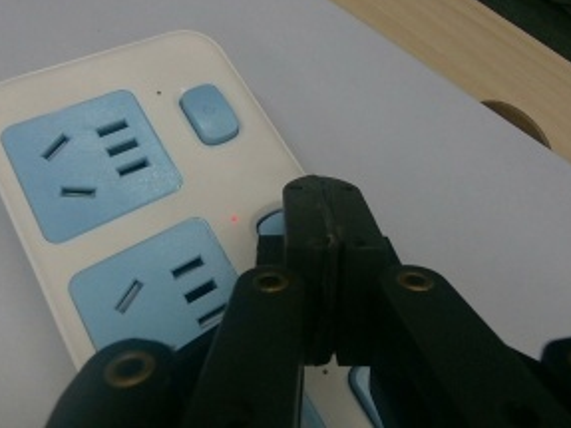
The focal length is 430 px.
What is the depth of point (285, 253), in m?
0.078
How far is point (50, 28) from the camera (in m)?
0.157
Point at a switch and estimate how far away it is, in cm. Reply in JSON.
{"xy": [269, 221], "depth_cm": 11.1}
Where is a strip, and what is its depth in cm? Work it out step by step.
Location: (26, 100)
Edges: (22, 246), (277, 135)
Apparent size = √((277 − 22)² + (246 − 135)²) = 278 px
Physical size ≈ 6.9 cm
Depth = focal length × physical size / apparent size = 430 × 6.9 / 278 = 10.7 cm
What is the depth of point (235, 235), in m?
0.108
